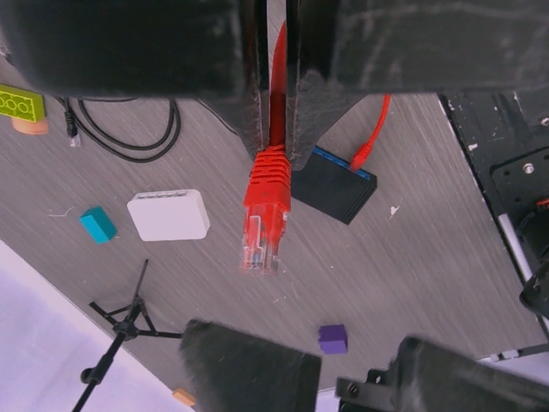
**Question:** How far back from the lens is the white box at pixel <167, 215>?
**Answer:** That's 20.1 inches.

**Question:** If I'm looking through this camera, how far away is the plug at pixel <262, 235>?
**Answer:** Approximately 4.5 inches.

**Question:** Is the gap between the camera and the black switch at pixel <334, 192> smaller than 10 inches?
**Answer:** no

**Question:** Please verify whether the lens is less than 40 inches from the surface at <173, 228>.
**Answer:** yes

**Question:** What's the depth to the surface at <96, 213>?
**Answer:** It's 21.4 inches away.

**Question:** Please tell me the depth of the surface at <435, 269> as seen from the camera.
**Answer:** Roughly 20.4 inches from the viewpoint.

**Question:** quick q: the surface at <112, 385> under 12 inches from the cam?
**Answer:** no

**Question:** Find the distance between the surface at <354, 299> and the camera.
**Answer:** It's about 22.6 inches away.

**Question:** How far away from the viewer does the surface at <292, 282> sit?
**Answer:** Somewhere near 22.6 inches.

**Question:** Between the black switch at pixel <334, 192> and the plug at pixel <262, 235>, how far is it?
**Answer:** Estimated: 13.5 inches.

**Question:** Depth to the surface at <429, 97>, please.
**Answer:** About 15.5 inches.

